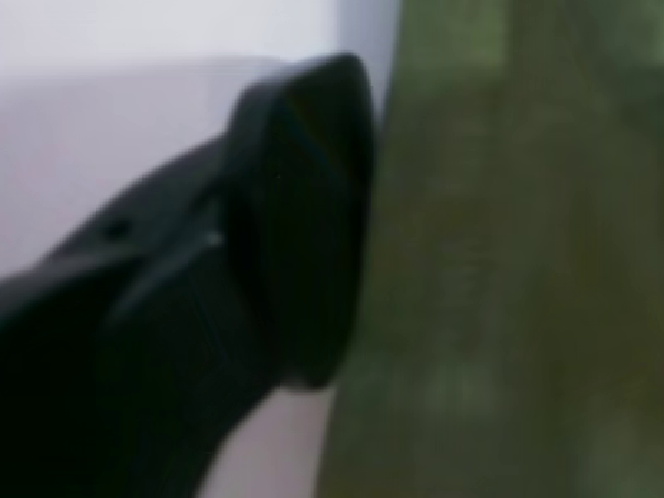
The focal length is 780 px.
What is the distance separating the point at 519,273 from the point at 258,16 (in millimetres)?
60

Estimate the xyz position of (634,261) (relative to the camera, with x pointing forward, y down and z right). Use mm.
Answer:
(98, 2, 39)

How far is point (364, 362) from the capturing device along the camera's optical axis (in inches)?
4.38

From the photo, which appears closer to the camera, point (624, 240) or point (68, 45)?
point (624, 240)

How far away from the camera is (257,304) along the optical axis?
93mm

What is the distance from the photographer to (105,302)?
7.7 centimetres

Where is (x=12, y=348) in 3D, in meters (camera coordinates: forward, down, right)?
(0.070, 0.007, -0.023)

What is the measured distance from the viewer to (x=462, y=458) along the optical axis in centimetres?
10.7

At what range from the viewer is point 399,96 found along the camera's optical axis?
10.7 centimetres

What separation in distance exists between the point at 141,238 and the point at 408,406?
0.142 feet

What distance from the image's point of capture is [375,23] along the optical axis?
0.397 feet

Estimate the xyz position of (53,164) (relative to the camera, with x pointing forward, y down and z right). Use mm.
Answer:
(141, -14, -42)

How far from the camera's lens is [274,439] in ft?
0.423

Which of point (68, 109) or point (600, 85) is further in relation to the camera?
point (68, 109)

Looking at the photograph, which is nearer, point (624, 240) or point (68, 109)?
point (624, 240)

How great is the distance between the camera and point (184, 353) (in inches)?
3.34

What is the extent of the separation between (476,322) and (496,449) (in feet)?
0.056

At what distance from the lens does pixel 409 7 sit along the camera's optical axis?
0.105m

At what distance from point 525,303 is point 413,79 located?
34 millimetres

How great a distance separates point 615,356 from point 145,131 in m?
0.082
